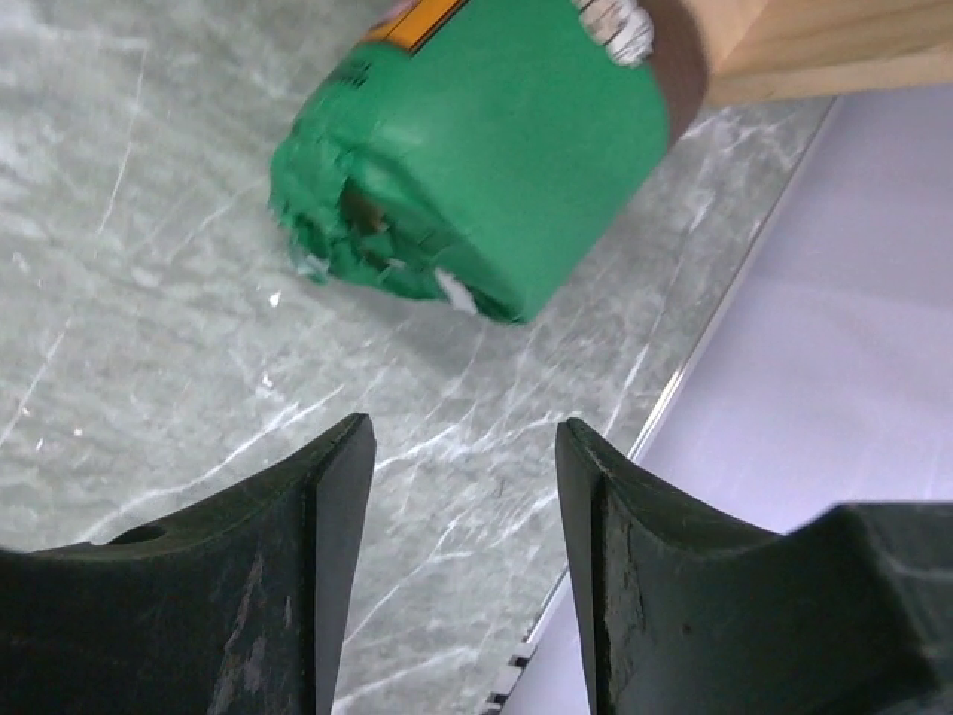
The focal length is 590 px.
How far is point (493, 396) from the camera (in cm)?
32.5
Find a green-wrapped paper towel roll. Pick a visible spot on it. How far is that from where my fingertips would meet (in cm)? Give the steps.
Where the fingertips would meet: at (475, 419), depth ≈ 14.9 cm
Green-wrapped paper towel roll: at (481, 137), depth ≈ 17.4 cm
Forward = object depth - fingertip depth = 17.4 - 14.9 = 2.5 cm
Right of the fingertips ≈ 0.1 cm
Down from the fingertips ≈ -8.1 cm
Total distance = √(forward² + right² + down²) = √(2.5² + 0.1² + (-8.1)²) = 8.5 cm
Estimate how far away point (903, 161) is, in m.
0.432
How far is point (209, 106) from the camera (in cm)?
21.7
